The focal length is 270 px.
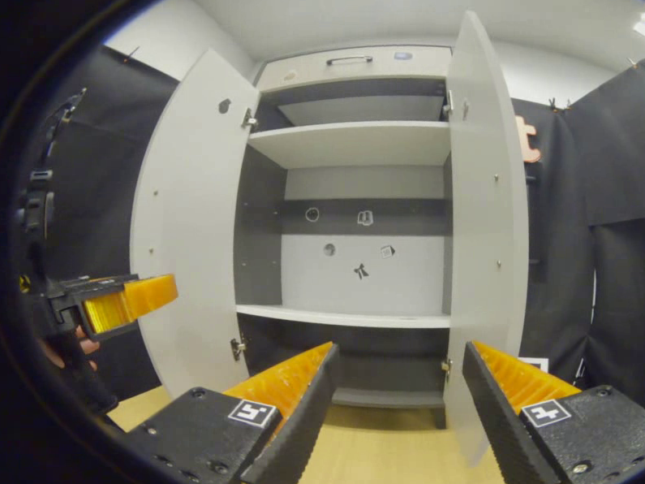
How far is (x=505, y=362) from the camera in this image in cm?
9.4

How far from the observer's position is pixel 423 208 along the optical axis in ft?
2.328

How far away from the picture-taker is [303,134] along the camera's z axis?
549mm

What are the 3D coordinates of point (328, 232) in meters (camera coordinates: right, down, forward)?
(0.019, -0.032, 0.805)

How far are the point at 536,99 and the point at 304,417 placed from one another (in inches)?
61.10

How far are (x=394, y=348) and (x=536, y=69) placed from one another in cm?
180.3

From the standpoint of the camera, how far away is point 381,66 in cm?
47.8

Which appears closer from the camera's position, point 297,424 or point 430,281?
point 297,424

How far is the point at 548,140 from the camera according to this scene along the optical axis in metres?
0.745

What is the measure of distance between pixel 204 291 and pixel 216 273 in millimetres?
55

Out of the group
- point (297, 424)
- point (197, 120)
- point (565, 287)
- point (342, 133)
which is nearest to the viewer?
point (297, 424)

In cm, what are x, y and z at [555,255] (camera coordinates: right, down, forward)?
(90.2, 5.9, 71.8)

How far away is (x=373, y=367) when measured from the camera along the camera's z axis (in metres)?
0.688

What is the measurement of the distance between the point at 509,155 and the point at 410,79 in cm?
44.6

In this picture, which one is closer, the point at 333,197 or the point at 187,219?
the point at 187,219

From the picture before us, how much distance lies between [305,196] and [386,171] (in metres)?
0.271

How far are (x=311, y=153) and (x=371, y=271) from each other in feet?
1.392

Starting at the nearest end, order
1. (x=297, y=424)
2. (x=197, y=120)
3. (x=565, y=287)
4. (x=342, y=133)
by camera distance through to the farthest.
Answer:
(x=297, y=424) → (x=197, y=120) → (x=342, y=133) → (x=565, y=287)

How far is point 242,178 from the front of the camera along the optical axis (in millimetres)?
620

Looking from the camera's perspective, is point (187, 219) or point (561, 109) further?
point (561, 109)

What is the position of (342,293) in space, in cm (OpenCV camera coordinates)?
(5.8, 17.9, 78.7)

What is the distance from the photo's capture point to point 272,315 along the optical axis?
54.9 cm

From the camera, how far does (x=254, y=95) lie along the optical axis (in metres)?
0.566
